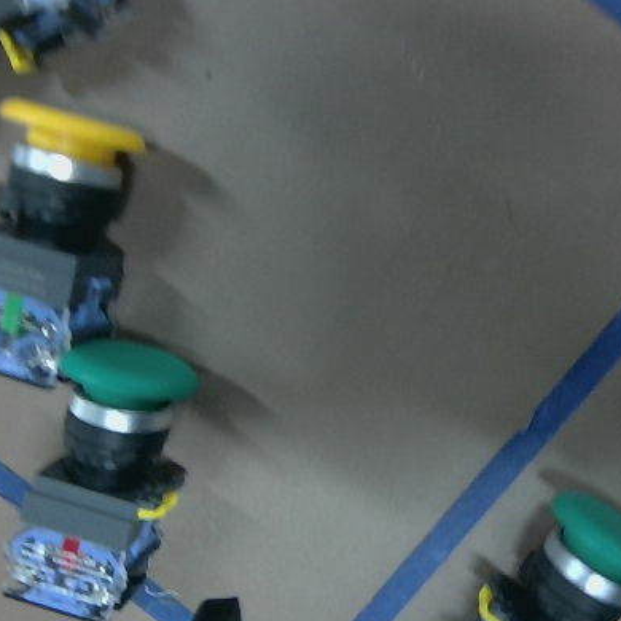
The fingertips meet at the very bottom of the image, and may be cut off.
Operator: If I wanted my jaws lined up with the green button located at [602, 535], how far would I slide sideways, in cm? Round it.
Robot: Roughly 4 cm to the right.
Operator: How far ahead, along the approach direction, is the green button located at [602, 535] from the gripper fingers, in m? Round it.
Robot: Around 0.04 m forward.
